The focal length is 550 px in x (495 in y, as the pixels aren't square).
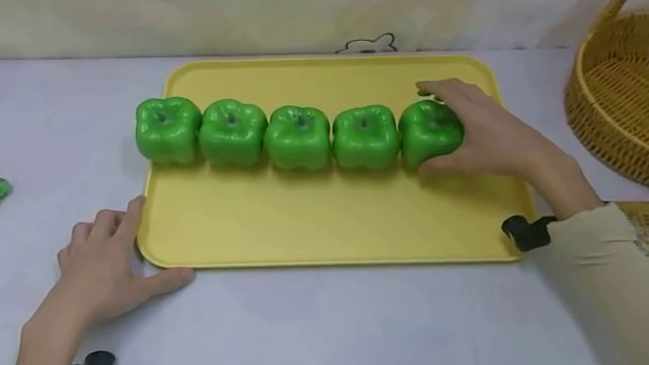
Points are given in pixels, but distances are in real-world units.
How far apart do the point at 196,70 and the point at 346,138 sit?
0.866ft

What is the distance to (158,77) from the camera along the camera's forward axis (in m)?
0.73

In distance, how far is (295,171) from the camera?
2.112 ft

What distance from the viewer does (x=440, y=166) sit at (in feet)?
1.86

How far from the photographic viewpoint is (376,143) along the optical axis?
1.891 ft

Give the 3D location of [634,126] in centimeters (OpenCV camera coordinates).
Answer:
(38.0, -7.8, 67.8)

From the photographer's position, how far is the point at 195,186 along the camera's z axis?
0.63 metres

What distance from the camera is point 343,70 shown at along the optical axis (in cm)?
71.8

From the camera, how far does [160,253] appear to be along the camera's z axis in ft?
1.96

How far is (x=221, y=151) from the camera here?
583 millimetres

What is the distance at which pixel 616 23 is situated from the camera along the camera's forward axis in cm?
67.8

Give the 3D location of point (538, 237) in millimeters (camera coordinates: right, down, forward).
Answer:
(211, 57, 569)

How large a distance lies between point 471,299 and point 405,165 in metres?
0.17

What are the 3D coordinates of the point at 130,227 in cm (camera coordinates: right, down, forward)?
(-19.8, 4.9, 57.2)
